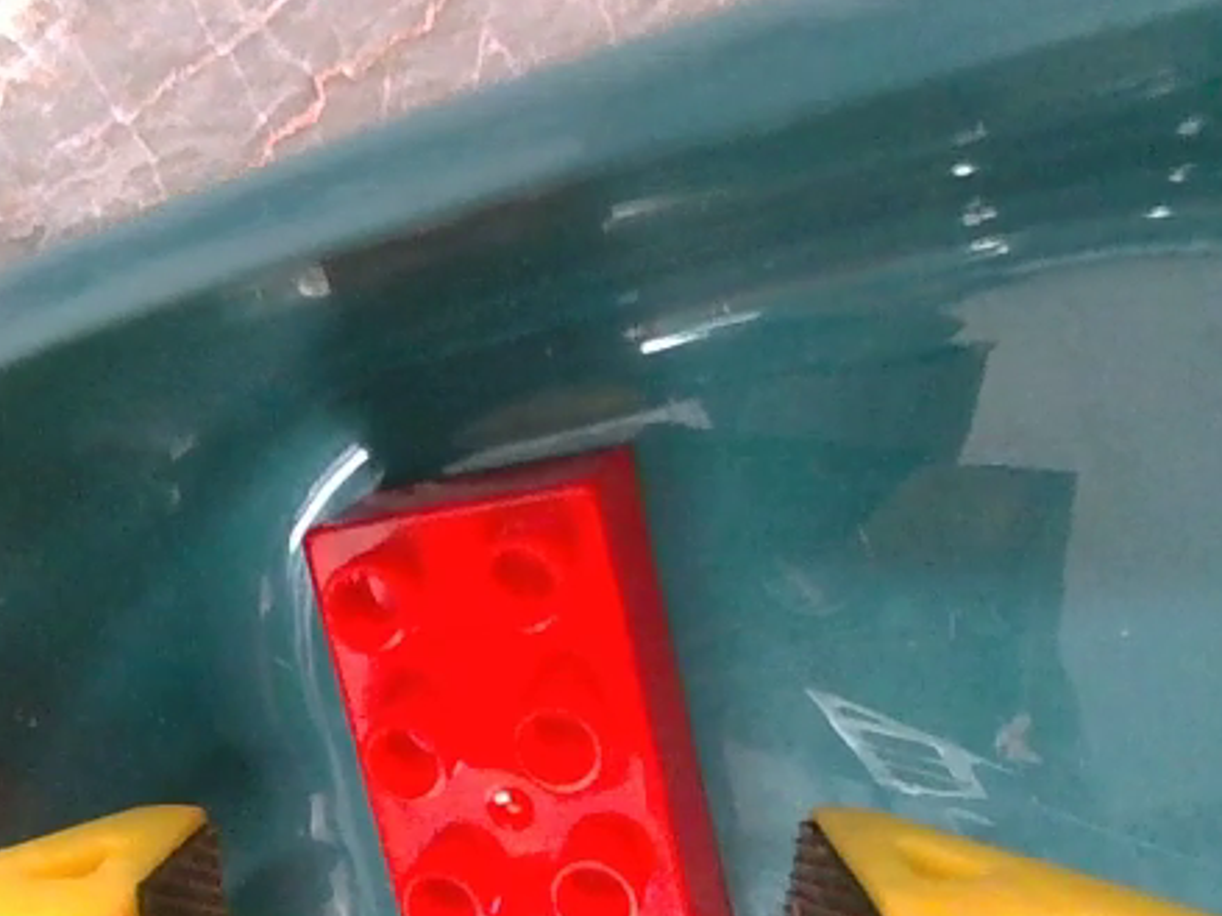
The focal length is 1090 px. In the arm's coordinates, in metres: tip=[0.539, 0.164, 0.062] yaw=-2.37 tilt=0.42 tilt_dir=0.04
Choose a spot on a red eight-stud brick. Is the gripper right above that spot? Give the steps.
Red eight-stud brick: at (505, 711)
Where the gripper would land: (550, 784)
Offset right in the picture ≈ -0.005 m
Offset up in the picture ≈ 0.006 m
Picture right, in the arm's axes = (cos(yaw), sin(yaw)) = (cos(-2.37), sin(-2.37)) = (-0.717, -0.697)
Picture up, in the arm's axes = (-sin(yaw), cos(yaw)) = (0.697, -0.717)
Move = offset right · picture right + offset up · picture up = -0.005 · (-0.717, -0.697) + 0.006 · (0.697, -0.717) = (0.008, -0.001) m
New position = tip + move = (0.539, 0.164) + (0.008, -0.001) = (0.547, 0.163) m
Length of the move = √(0.008² + (-0.001)²) = 0.008 m
Lined up (within 0.02 m)? 0.008 < 0.02, so yes
